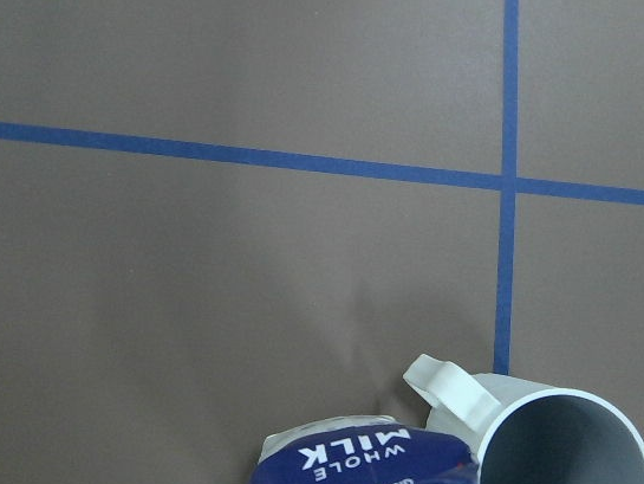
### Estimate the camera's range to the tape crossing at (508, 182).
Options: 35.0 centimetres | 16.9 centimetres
35.0 centimetres

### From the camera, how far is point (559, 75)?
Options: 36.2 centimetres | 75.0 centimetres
36.2 centimetres

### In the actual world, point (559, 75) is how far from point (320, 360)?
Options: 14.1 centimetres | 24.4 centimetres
24.4 centimetres

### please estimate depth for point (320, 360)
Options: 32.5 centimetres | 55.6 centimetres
32.5 centimetres

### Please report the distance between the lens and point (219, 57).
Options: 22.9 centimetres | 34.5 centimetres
34.5 centimetres

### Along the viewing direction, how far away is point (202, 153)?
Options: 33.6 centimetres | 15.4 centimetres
33.6 centimetres

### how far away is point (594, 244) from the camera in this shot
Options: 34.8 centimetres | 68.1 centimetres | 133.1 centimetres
34.8 centimetres

